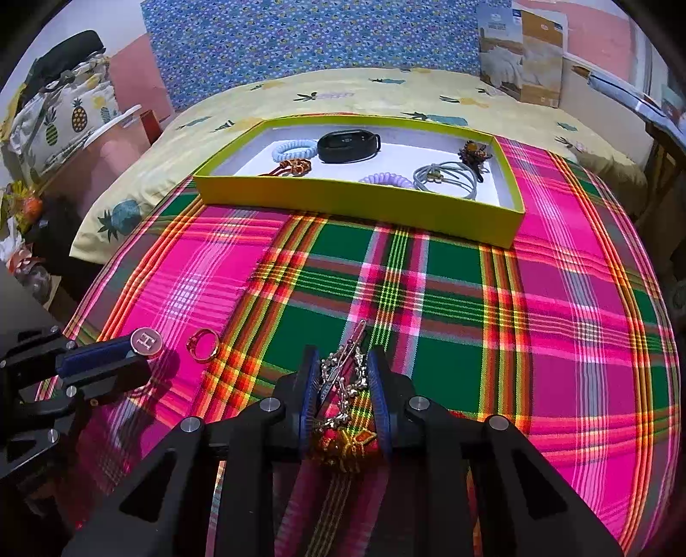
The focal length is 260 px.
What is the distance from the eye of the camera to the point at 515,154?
0.252 metres

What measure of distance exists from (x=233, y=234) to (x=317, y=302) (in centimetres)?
10.0

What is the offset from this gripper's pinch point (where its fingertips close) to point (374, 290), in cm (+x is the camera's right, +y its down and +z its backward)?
(1.8, -3.5, -2.3)

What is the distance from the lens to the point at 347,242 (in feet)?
0.581

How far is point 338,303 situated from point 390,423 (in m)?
0.086

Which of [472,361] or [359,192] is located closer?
[472,361]

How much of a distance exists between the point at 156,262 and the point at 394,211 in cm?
19.9

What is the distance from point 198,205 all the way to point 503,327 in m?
0.280

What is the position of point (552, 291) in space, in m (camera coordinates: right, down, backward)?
(0.143, 0.002, -0.137)

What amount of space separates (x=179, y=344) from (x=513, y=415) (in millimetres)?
194

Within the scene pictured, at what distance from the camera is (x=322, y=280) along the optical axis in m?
0.159

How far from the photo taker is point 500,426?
0.062 metres

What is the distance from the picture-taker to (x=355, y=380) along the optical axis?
122 mm

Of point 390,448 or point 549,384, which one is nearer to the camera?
point 390,448

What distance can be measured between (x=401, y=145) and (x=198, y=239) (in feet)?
0.761

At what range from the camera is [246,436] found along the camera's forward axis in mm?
63

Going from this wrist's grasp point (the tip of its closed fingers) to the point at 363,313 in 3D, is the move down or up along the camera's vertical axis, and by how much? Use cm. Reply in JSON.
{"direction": "up", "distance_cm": 2.2}

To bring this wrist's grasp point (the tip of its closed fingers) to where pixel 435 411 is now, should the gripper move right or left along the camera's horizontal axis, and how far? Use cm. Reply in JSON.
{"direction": "right", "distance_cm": 2.9}

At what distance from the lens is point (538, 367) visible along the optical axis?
11.1 cm

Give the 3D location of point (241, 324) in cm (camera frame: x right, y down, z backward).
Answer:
(-5.9, 2.2, -14.6)

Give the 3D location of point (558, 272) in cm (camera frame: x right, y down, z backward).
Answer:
(16.1, -1.1, -14.6)

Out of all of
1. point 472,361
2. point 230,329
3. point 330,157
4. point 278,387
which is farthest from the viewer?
point 330,157

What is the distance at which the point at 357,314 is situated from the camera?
14.4 centimetres

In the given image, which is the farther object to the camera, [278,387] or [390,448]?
[278,387]

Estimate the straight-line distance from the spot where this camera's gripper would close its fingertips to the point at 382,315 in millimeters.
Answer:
33

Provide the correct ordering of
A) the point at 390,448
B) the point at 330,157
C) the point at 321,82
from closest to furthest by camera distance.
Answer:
1. the point at 390,448
2. the point at 330,157
3. the point at 321,82

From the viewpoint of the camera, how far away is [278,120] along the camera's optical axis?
28.5cm
